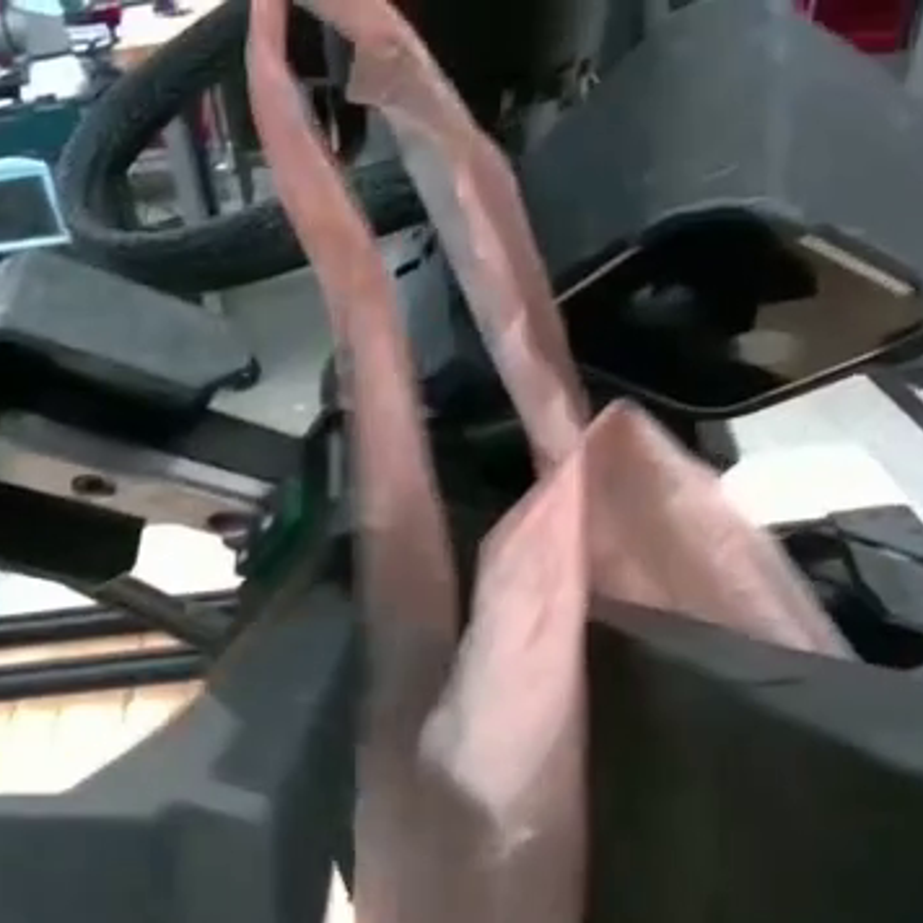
1. From the wrist camera's point of view, how high or low is the bag @ (623, 530) relative to the gripper's aim? Tell me briefly.
You need 18 mm up.
2. The gripper needs to line up with the bag @ (623, 530); what side-to-side move does that take? Tell me briefly.
Roughly 18 mm right.
